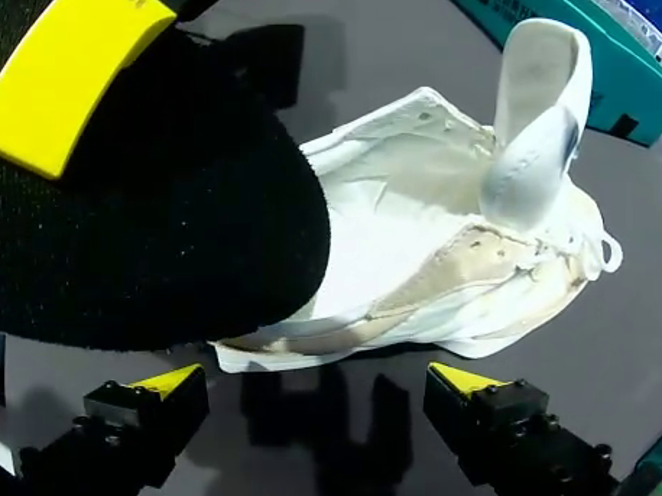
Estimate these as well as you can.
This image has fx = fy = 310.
The spot at pixel 471,398 further away than the spot at pixel 315,167?
Answer: no
When you look at this picture and think about how far things are from the camera, which would you say is nearer, the spot at pixel 297,473 or the spot at pixel 338,320?
Answer: spot at pixel 338,320
Say which is nearer to the lens: the spot at pixel 431,117 or the spot at pixel 223,359.
Answer: spot at pixel 431,117
Find the distance between the spot at pixel 106,388 and the camera. I need it in mm.
Answer: 63
